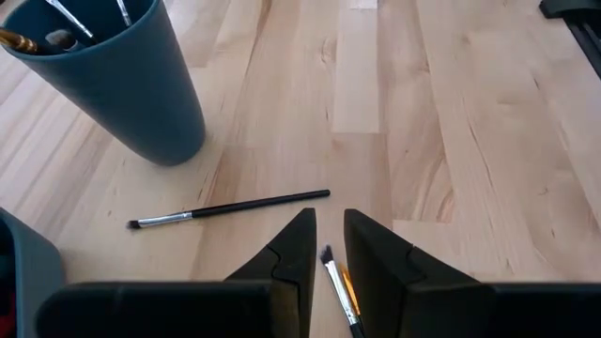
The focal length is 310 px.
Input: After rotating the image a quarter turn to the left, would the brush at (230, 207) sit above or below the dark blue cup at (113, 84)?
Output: Above
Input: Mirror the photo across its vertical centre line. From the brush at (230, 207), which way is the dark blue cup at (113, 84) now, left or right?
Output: Right
